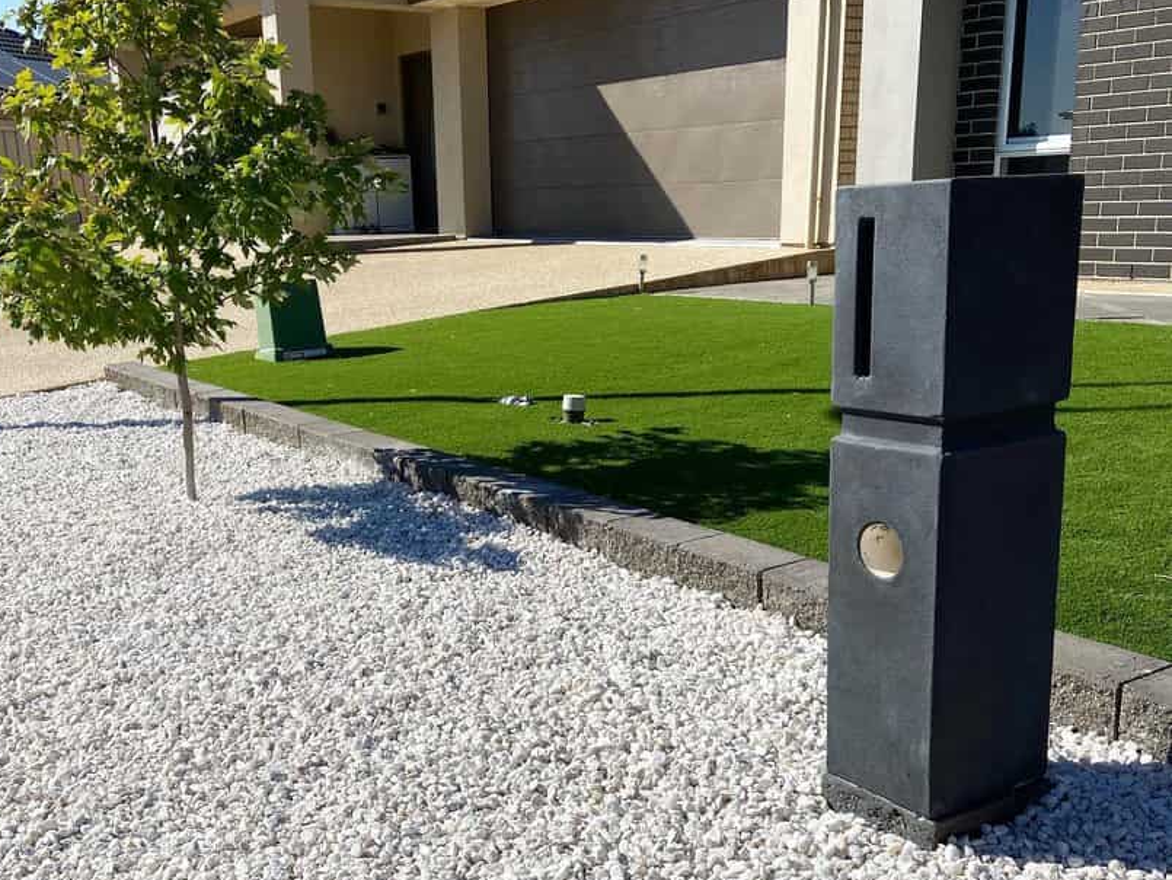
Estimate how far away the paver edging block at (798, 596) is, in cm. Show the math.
Opposite edges: (802, 558), (802, 629)
Real size ≈ 23.0 cm
Apparent size = 629 - 558 = 71 px
Focal length ≈ 1260 px
Depth = focal length × real size / apparent size = 1260 × 23.0 / 71 = 408.2 cm
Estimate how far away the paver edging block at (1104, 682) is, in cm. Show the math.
Opposite edges: (1055, 645), (1171, 678)
Real size ≈ 30.7 cm
Apparent size = √((1171 - 1055)² + (678 - 645)²) = 121 px
Depth = focal length × real size / apparent size = 1260 × 30.7 / 121 = 319.7 cm
